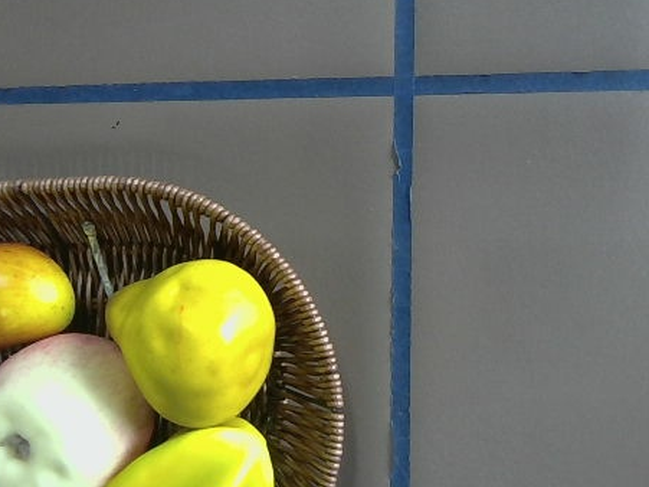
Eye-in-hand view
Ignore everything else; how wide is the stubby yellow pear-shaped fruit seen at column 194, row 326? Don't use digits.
Seven centimetres
